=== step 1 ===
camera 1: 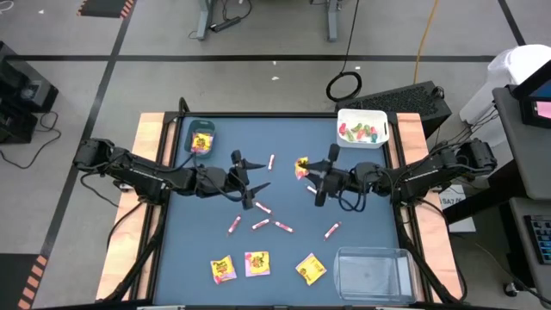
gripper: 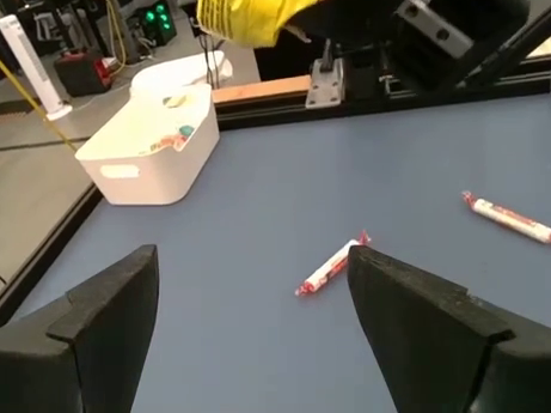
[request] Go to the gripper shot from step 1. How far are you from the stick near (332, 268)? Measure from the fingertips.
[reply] It measures 24.4 centimeters.
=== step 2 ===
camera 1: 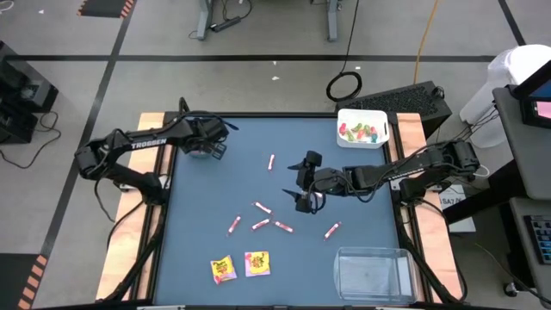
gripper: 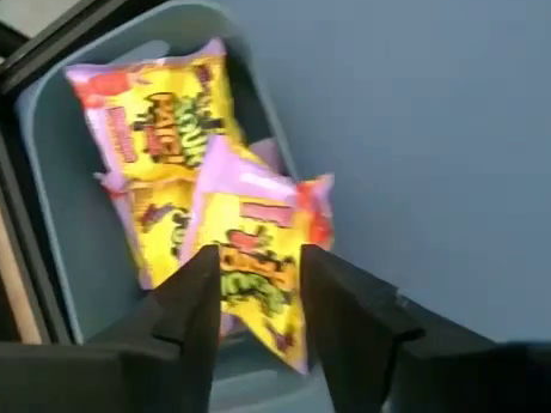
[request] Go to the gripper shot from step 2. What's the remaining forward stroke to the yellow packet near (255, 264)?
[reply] I'd say 2.9 centimeters.
